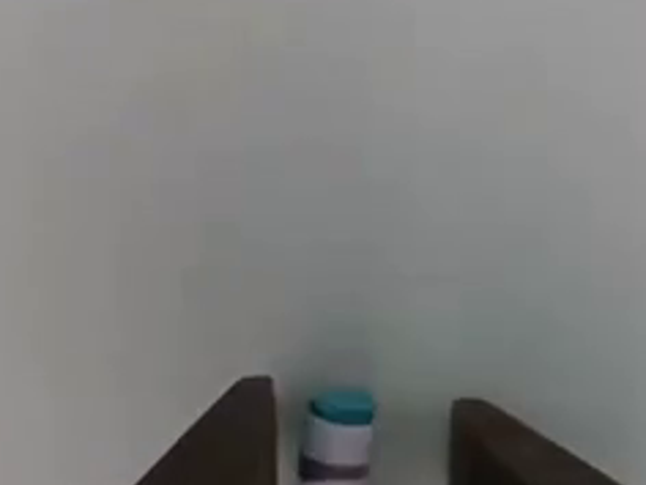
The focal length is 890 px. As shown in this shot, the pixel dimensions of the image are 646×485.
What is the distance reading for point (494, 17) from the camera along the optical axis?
0.097m

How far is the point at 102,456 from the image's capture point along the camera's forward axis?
11.0 cm

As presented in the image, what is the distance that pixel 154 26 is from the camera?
0.102m

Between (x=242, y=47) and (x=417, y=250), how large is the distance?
30 mm

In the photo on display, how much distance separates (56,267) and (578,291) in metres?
0.062

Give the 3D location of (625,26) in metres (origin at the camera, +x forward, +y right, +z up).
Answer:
(0.095, 0.032, 0.023)

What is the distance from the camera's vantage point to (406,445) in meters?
0.105

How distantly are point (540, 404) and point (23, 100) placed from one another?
0.071 m

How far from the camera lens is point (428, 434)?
10.5 cm

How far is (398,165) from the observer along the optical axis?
0.330 ft

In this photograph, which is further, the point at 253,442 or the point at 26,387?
the point at 26,387

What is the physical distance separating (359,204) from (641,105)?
3.2 centimetres

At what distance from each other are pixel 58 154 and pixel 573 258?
0.061 metres

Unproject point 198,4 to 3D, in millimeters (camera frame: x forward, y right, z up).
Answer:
(101, -14, 27)

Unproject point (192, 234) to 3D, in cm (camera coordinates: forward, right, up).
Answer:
(10.5, -1.5, 0.1)

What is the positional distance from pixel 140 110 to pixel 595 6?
0.052 meters

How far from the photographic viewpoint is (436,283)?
0.334 ft

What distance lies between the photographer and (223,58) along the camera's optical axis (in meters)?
0.102

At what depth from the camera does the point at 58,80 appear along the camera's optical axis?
0.343ft
